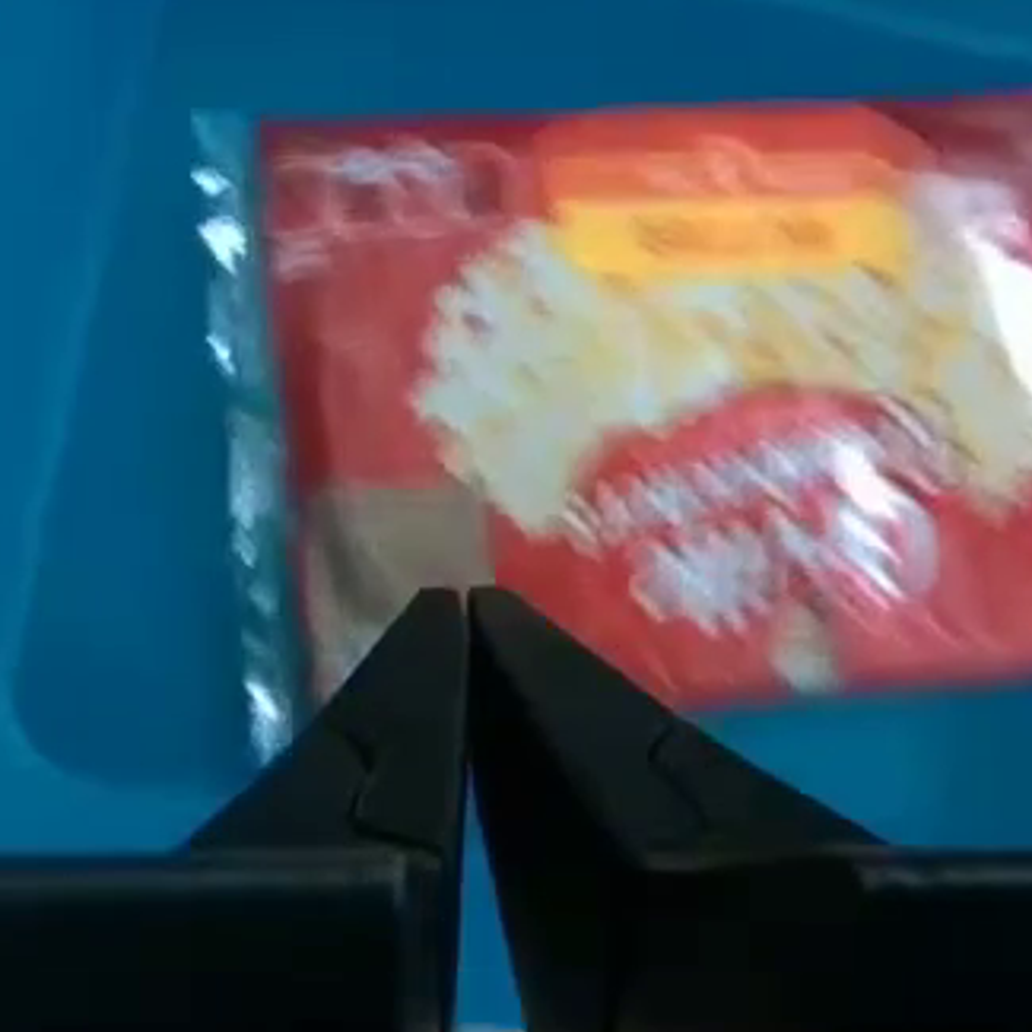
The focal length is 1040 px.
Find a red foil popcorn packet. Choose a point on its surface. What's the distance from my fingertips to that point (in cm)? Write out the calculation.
Where the fingertips would meet: at (491, 645), depth ≈ 10.9 cm
Red foil popcorn packet: at (735, 376), depth ≈ 17.0 cm
Forward = object depth − fingertip depth = 17.0 − 10.9 = 6.1 cm
Right of the fingertips ≈ 4.6 cm
Down from the fingertips ≈ -3.4 cm
Total distance = √(forward² + right² + down²) = √(6.1² + 4.6² + (-3.4)²) = 8.4 cm
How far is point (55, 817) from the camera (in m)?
0.159
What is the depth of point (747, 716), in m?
0.177
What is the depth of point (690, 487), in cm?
16.5
